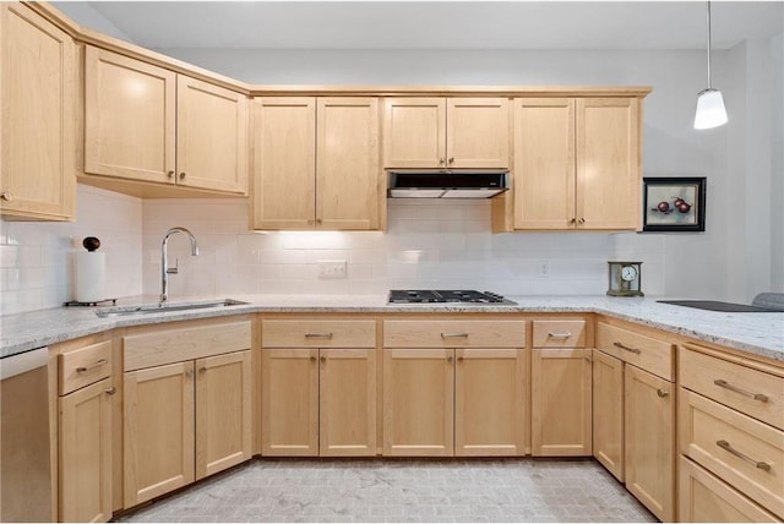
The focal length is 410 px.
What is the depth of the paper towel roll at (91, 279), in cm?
219.9
